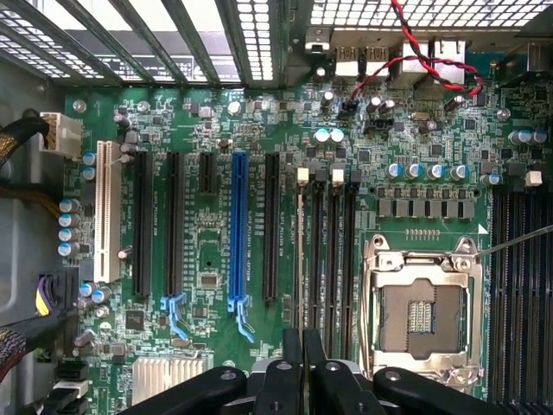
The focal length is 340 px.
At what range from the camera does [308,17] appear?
0.568 feet

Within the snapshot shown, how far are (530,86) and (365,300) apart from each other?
173mm

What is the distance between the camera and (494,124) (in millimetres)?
216

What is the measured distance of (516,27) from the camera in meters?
0.178

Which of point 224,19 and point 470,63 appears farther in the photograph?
point 470,63

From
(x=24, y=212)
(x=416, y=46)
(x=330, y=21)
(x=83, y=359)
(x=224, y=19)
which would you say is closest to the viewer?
(x=416, y=46)

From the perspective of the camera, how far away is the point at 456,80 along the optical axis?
18.7 centimetres

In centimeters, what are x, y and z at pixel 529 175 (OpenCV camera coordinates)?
(14.9, -2.1, 19.8)

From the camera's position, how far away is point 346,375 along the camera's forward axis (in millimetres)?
102

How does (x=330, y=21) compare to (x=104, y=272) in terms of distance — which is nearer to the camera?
(x=330, y=21)

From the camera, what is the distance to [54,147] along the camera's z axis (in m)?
0.196

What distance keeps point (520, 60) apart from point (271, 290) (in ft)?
0.658

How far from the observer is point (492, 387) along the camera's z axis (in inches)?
8.41

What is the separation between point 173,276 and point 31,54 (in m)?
0.143

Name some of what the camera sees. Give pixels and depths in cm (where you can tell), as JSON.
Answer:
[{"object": "ram", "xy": [300, 259]}, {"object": "empty processor socket", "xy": [421, 316], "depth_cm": 21.5}]

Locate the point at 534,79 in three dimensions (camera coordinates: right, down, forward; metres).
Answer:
(0.162, -0.083, 0.211)

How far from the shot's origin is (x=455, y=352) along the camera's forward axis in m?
0.214

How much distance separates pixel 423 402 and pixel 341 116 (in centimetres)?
17.0
